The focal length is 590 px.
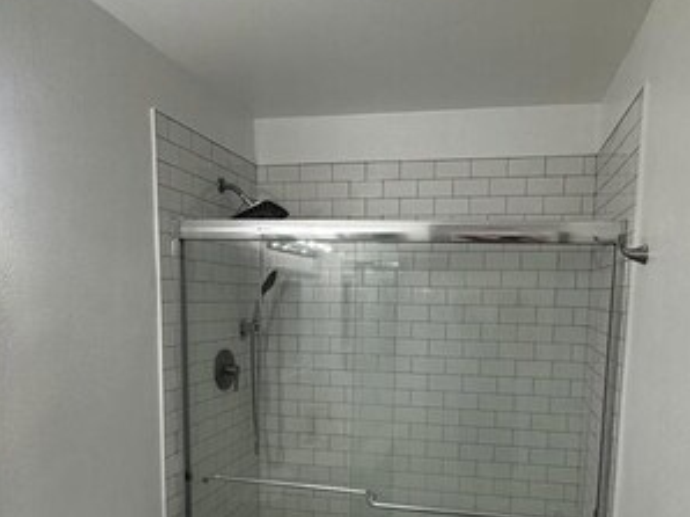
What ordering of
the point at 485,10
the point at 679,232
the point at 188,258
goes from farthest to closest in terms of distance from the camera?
the point at 188,258 → the point at 485,10 → the point at 679,232

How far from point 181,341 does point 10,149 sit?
905mm

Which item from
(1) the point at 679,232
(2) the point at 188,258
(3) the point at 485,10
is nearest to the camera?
(1) the point at 679,232

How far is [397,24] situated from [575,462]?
1722 mm

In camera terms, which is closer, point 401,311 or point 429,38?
point 429,38

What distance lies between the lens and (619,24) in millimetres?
1861

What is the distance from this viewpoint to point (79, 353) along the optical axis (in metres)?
1.69

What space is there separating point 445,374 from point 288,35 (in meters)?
1.41

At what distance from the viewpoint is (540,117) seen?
8.66 ft

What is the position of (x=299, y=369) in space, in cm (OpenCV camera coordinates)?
(-20, 53, 266)

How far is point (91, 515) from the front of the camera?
167cm

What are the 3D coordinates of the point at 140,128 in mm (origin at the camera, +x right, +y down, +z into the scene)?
(-649, -384, 2067)

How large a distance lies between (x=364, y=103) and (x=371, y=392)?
1.25 meters

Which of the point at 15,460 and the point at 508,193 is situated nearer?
the point at 15,460

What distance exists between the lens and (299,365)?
8.71ft

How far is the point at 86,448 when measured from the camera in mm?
1682

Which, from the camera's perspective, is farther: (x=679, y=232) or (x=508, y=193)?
(x=508, y=193)

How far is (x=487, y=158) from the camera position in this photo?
270cm

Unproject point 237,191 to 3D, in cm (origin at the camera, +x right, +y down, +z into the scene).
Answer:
(-44, -25, 262)

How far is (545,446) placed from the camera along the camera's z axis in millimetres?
2310

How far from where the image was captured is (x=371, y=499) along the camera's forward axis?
7.56 ft

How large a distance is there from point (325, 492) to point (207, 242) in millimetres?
1149

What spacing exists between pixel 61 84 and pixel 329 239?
91 centimetres
